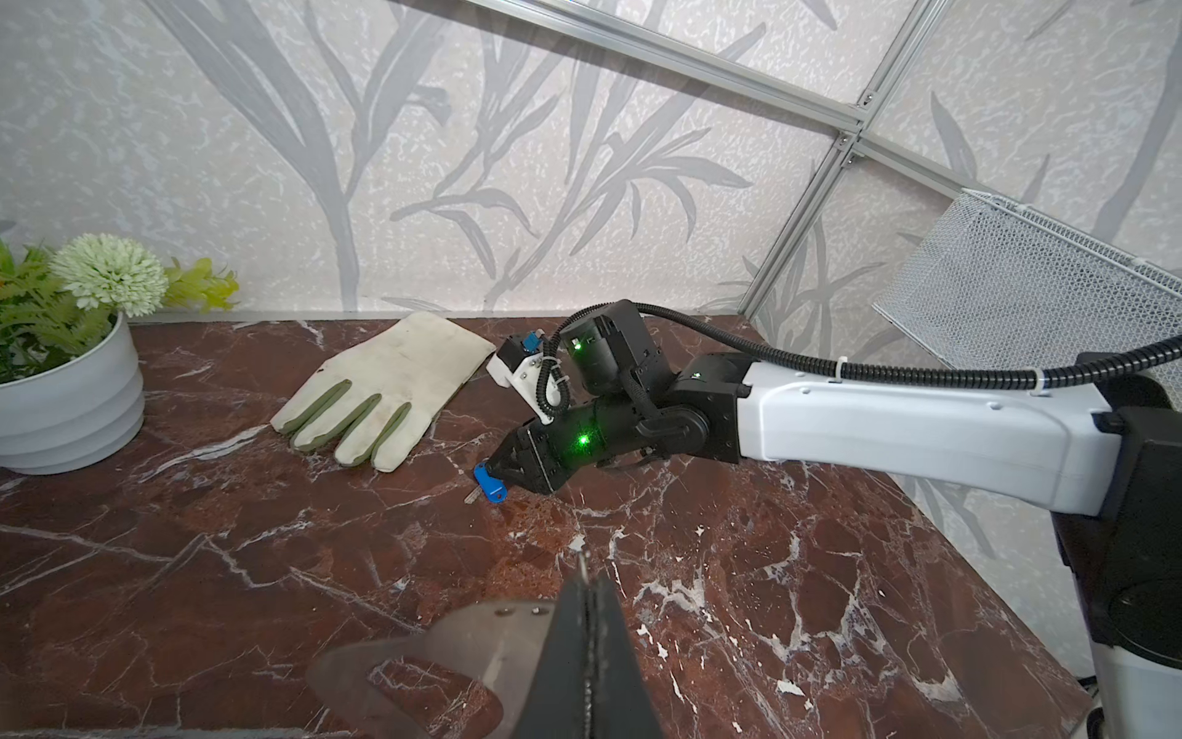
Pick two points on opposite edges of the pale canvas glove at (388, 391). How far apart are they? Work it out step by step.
True size ≈ 13.9 cm
Edge pixels: (343, 351), (428, 427)
Size in the image = √((428 − 343)² + (427 − 351)²) = 114 px
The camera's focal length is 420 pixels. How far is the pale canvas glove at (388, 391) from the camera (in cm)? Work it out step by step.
Distance = focal length × true size / size in the image = 420 × 13.9 / 114 = 51.2 cm
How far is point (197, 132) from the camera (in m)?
0.43
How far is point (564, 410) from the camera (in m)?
0.41
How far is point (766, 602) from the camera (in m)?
0.47
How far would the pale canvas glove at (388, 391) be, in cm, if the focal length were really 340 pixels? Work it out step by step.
Distance = focal length × true size / size in the image = 340 × 13.9 / 114 = 41.5 cm
